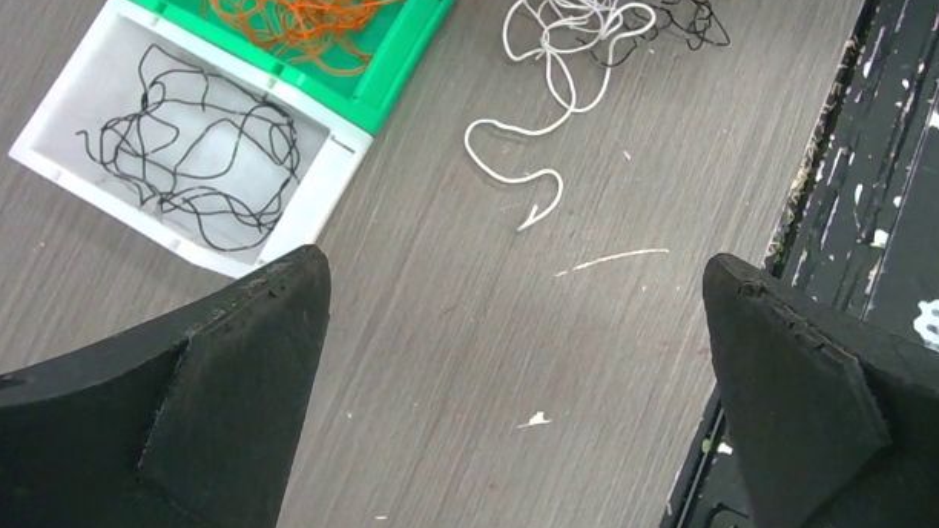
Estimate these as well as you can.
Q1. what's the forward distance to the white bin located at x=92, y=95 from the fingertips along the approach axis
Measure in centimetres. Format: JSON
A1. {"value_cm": 23.2}

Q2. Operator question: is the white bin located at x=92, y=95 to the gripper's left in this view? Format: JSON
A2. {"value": true}

